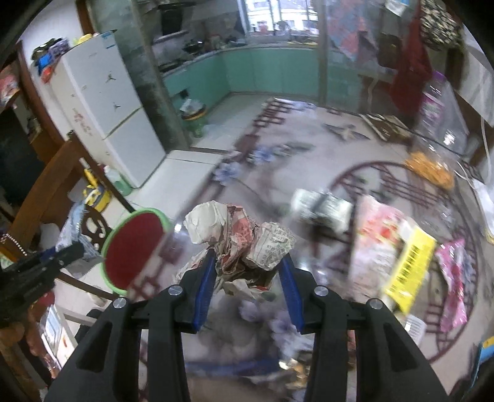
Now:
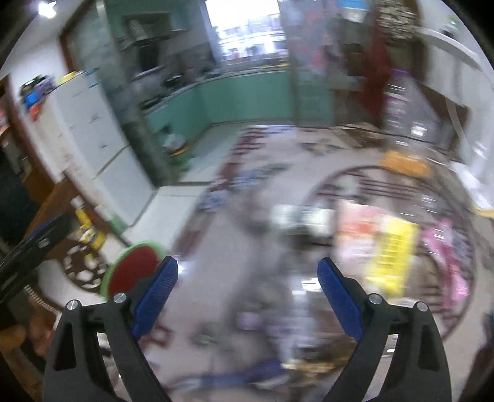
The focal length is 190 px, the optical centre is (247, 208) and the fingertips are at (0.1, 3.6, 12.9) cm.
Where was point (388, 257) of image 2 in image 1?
[403, 270]
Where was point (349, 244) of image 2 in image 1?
[368, 247]
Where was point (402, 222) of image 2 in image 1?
[420, 232]
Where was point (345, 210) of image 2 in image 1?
[368, 208]
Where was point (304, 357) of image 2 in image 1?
[299, 357]
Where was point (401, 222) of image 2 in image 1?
[419, 232]
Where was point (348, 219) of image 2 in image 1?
[369, 218]
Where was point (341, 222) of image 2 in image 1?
[363, 220]
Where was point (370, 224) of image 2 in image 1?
[390, 227]
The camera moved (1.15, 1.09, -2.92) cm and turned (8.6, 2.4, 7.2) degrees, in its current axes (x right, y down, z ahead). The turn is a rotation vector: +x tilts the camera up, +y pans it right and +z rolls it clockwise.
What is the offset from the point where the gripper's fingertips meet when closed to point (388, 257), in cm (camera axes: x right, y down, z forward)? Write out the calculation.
In image 1: (403, 270)
Lens distortion: large, but it has little effect on this depth
Corrected for the turn = (403, 270) rotated by (-8.6, -2.4, -7.2) degrees = (406, 280)
Disparity in y = 280 − 257 = 23 px
Pixels from centre = 280 − 208 = 72 px
Depth = (focal length × move down − pixels from centre × move ahead) ÷ disparity = (190 × 1.09 − 72 × (-2.92)) ÷ 23 = (207.1 − (-210.24)) ÷ 23 = 417.34 ÷ 23 = 18.1 cm
Right of the camera ≈ 17.3 cm
Down from the camera ≈ 6.1 cm
From the fingertips = (right, down, depth) − fingertips = (17.3, 6.1, 18.1) − (0.1, 3.6, 12.9) = (17.2, 2.5, 5.2) cm
Would closing now pinch that exact spot? no
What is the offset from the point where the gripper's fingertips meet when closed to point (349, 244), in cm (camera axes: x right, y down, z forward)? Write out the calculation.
In image 1: (368, 247)
Lens distortion: too large to triangulate
Estimated depth ≈ 23.6 cm
Right of the camera ≈ 14.2 cm
Down from the camera ≈ 5.1 cm
From the fingertips = (right, down, depth) − fingertips = (14.2, 5.1, 23.6) − (0.1, 3.6, 12.9) = (14.1, 1.5, 10.7) cm
Would closing now pinch that exact spot? no
